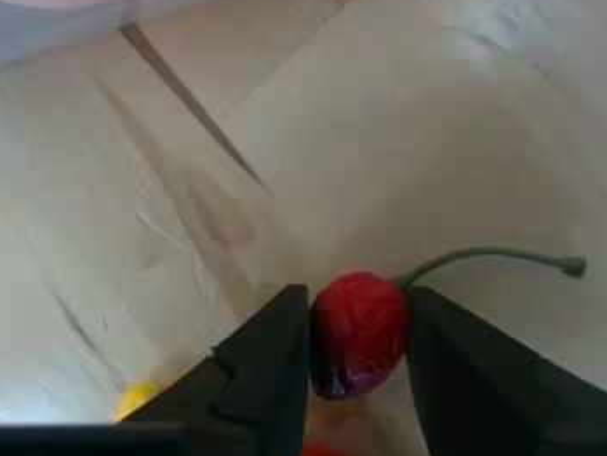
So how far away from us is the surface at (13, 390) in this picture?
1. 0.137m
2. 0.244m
1.
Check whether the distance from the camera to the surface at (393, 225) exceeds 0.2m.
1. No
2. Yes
1.
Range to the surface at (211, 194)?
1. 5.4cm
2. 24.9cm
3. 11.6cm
3.
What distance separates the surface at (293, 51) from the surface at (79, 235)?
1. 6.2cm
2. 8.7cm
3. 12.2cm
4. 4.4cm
1.
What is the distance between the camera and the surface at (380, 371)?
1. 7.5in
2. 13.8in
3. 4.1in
3.
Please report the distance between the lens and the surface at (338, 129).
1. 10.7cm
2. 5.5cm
1.
